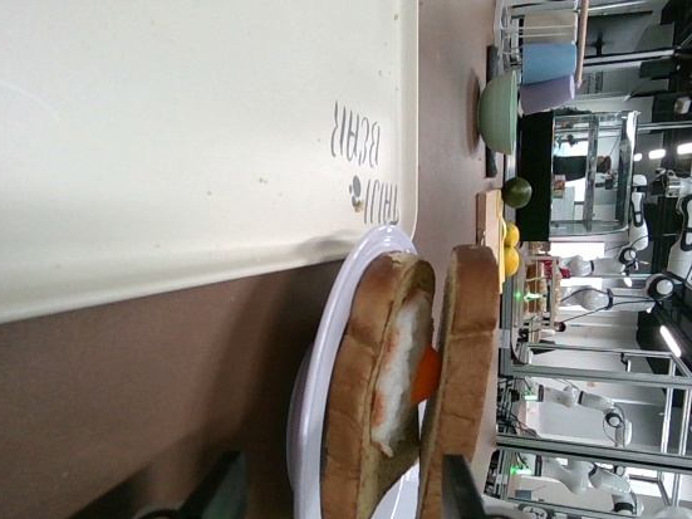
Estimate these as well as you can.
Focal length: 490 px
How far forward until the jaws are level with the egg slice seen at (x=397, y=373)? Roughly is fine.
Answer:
8 centimeters.
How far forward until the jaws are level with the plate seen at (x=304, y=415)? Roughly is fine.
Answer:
1 centimeter.
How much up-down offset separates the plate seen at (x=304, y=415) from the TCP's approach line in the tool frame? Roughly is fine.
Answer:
2 centimeters up.
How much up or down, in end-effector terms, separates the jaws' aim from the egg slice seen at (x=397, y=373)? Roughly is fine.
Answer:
2 centimeters up.
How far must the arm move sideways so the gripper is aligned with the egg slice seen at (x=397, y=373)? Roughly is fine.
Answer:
2 centimeters right.
